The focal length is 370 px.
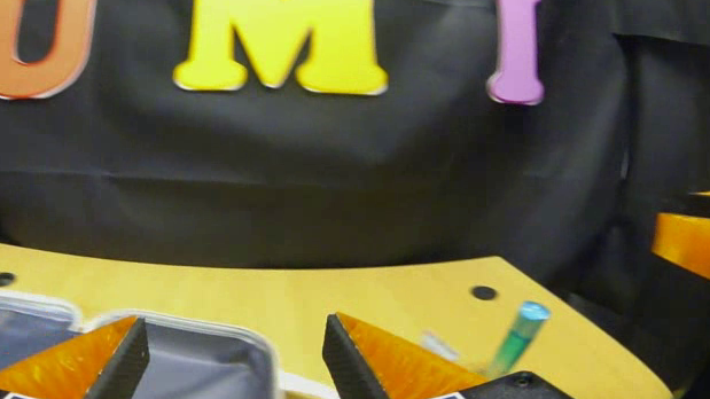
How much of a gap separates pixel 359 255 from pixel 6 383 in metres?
0.635

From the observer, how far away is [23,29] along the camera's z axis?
0.364m

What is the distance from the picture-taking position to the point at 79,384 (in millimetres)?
71

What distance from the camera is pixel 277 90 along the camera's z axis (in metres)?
0.535

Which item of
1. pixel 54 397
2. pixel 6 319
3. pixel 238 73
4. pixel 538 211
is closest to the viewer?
pixel 54 397

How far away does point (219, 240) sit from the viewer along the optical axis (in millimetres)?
589

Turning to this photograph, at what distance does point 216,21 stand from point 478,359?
2.218 ft

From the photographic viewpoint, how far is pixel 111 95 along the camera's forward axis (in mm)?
458

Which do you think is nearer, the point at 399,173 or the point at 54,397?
the point at 54,397

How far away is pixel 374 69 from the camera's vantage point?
0.573 m

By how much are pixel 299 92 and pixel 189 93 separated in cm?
17.5

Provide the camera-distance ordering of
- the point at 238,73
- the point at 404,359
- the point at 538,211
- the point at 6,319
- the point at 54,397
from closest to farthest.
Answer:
the point at 54,397
the point at 404,359
the point at 6,319
the point at 238,73
the point at 538,211

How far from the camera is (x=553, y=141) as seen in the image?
715mm

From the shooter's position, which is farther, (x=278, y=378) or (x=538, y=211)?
(x=538, y=211)

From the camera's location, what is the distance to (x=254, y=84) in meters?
0.523

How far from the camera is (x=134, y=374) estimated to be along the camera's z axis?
10.6cm

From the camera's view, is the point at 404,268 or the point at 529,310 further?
the point at 404,268

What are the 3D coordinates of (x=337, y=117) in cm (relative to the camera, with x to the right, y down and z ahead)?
(-2.4, -14.9, 57.7)

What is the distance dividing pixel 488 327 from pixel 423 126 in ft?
1.274

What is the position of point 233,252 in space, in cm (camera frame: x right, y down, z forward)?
(-20.7, 10.9, 60.5)

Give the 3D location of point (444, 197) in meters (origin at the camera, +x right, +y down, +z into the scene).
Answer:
(0.174, -0.001, 0.690)

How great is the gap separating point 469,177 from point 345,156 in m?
0.260

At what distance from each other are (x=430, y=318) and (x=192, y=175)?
0.452 meters
